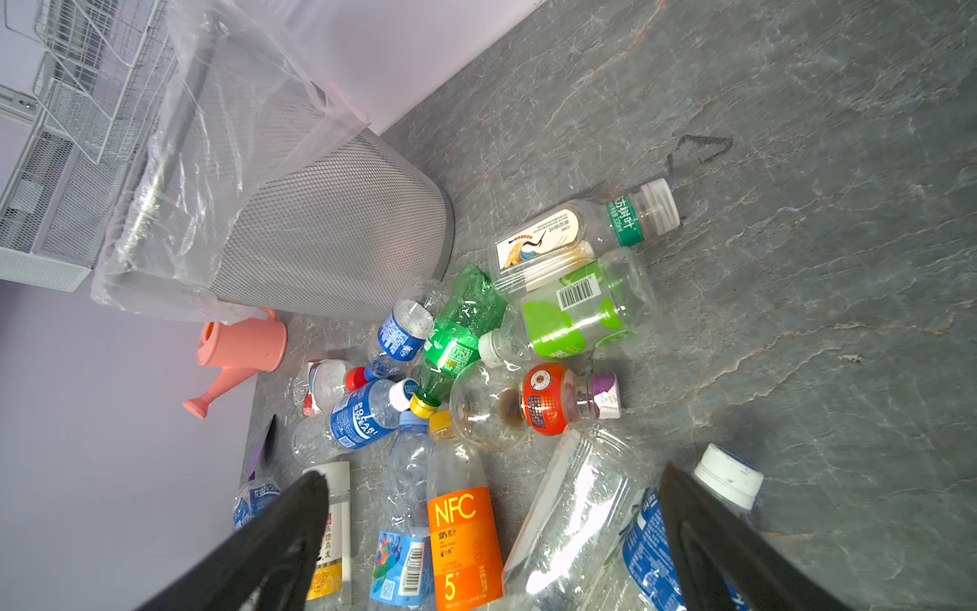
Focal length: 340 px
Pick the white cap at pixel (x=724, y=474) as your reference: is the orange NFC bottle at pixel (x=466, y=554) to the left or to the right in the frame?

left

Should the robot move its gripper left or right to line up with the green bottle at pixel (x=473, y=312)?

left

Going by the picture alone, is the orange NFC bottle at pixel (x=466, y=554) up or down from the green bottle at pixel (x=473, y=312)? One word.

down

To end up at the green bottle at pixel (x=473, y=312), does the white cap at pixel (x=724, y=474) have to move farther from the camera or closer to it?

farther

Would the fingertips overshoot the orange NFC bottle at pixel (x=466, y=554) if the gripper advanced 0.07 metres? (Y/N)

N

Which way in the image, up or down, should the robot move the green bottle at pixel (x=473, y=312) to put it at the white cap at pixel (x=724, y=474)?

down

